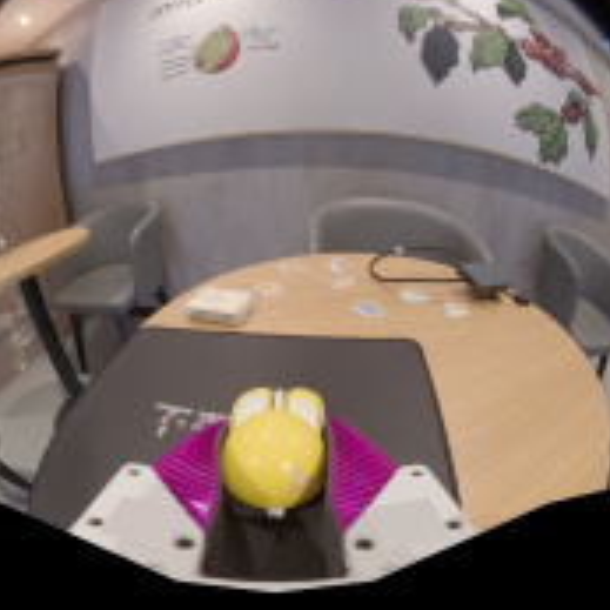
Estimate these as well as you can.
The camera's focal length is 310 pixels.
depth of the dark mouse mat at [181, 393]
Tell me briefly. If something is missing from the image, reply "not visible".
Depth: 22.6 cm.
Give the pixel coordinates of the smaller round table. If something is missing from the image, reply "not visible".
[22, 259]
